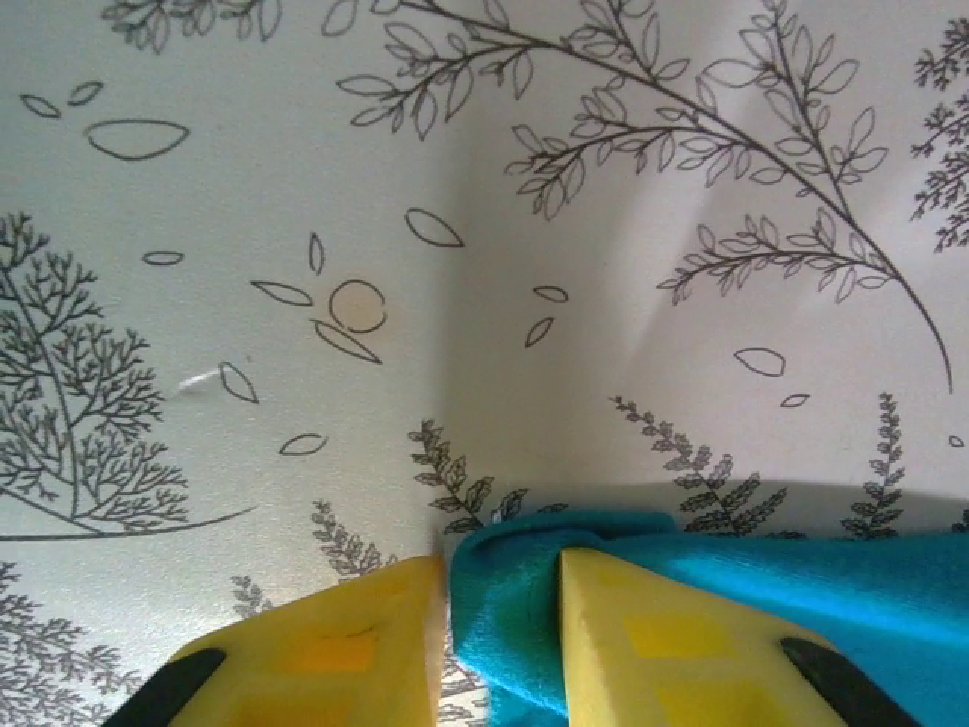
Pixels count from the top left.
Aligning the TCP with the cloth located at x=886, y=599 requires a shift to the right.
